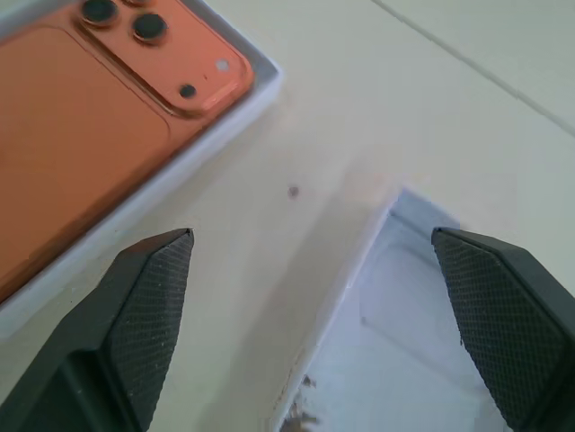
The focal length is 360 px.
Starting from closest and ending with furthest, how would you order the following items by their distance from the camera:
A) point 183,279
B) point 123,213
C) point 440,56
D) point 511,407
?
point 511,407
point 183,279
point 123,213
point 440,56

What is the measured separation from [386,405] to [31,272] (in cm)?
14.7

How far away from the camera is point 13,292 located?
118 mm

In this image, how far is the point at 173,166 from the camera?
147 millimetres

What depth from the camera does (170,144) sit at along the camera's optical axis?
0.148 m

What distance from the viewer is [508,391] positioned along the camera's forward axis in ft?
0.229

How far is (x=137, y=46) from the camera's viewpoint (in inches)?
6.13

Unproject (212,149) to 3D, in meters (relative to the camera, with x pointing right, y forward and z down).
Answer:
(-0.033, 0.167, -0.031)

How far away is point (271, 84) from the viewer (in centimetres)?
17.6

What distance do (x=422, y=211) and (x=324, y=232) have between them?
4.8 cm

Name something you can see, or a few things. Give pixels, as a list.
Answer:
- lid (422, 316)
- phone (82, 117)

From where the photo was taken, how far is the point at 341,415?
14.5cm

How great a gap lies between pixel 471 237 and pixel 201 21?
0.153 m

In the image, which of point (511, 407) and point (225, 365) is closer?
point (511, 407)

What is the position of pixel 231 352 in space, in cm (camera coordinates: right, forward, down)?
(-2.1, 14.6, 5.6)

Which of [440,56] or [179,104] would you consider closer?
[179,104]

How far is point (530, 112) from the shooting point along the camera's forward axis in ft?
0.772

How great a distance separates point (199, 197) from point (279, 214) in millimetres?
38
